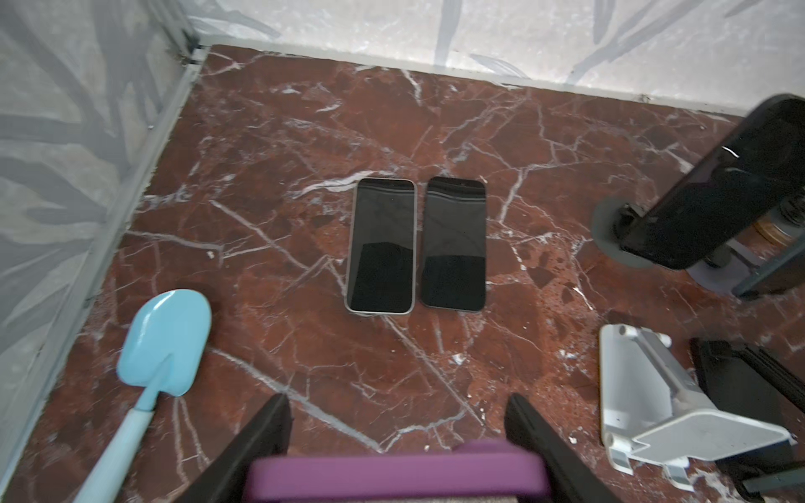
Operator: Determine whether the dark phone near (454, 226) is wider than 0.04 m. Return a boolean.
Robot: true
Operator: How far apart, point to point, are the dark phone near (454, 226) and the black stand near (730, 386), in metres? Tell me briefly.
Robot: Straight line: 0.313 m.
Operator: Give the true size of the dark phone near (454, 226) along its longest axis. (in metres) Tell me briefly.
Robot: Roughly 0.144 m.
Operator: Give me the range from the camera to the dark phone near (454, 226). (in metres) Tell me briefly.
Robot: Depth: 0.322 m.
